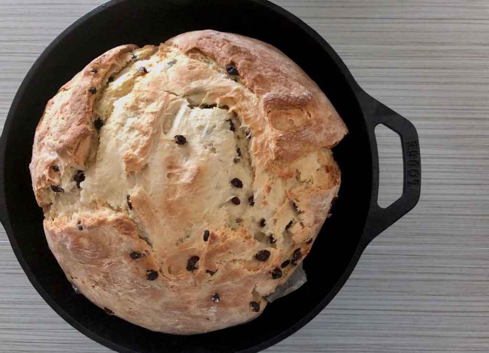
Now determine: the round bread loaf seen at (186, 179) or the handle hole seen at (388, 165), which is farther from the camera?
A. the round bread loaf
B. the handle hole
B. the handle hole
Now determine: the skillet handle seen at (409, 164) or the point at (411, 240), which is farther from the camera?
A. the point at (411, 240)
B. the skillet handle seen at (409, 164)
A. the point at (411, 240)
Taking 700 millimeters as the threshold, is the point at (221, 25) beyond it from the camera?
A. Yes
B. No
B. No
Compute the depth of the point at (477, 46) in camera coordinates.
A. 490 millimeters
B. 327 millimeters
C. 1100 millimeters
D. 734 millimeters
A. 490 millimeters
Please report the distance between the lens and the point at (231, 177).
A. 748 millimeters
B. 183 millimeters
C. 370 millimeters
C. 370 millimeters
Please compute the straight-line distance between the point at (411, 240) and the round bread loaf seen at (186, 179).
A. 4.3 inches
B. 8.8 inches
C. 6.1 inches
B. 8.8 inches
